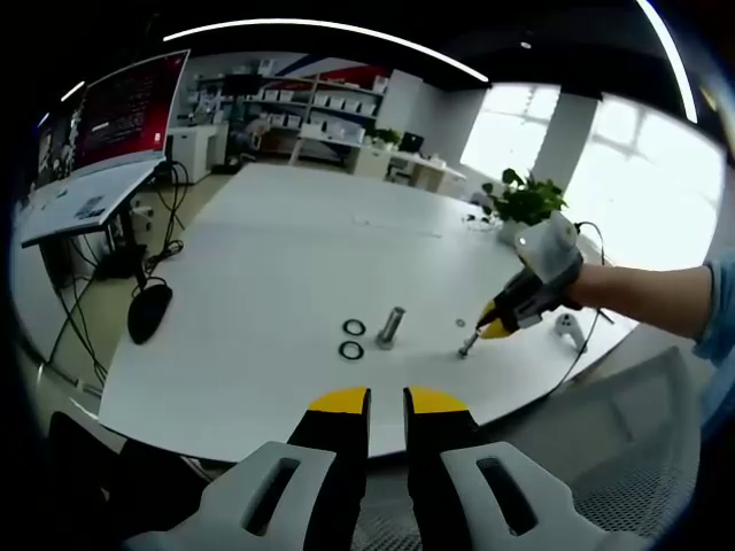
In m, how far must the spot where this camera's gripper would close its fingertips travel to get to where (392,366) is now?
0.218

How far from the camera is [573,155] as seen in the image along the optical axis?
1.977m

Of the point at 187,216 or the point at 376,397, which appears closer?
the point at 376,397

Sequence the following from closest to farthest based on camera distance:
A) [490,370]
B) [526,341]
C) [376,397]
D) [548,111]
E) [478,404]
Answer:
[376,397] < [478,404] < [490,370] < [526,341] < [548,111]

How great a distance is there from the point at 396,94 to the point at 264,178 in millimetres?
5626

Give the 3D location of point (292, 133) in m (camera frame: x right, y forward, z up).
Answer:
(-2.042, 4.547, 3.291)

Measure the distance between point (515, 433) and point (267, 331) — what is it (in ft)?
1.317

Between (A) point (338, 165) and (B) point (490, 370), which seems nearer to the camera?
(B) point (490, 370)

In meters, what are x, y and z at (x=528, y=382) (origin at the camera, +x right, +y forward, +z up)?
(0.268, 0.359, -0.190)

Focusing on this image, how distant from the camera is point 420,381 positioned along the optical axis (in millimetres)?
321

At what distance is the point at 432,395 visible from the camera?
99mm

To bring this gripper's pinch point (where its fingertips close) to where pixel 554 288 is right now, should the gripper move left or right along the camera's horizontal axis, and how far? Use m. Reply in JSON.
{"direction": "right", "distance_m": 0.213}

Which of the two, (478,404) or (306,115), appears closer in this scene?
(478,404)

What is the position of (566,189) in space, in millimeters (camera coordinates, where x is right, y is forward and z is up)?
(2207, 2164, 1068)

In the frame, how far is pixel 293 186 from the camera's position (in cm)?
81.6

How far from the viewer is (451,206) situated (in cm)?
120.3

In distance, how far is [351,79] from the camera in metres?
4.266

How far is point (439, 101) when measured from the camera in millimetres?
4953

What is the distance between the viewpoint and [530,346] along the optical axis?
1.472 ft

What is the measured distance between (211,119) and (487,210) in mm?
5275

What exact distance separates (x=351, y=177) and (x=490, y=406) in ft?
3.652

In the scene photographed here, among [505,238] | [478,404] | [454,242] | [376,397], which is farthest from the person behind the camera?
[505,238]

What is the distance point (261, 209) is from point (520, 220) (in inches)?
38.44

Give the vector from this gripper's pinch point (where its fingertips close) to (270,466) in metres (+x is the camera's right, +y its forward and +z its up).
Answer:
(-0.029, -0.076, -0.002)

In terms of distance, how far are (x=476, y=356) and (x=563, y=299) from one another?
0.614 ft

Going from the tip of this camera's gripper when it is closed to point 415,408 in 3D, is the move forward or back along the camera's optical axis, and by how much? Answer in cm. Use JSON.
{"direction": "back", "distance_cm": 3.4}

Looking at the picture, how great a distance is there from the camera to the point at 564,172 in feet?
7.069
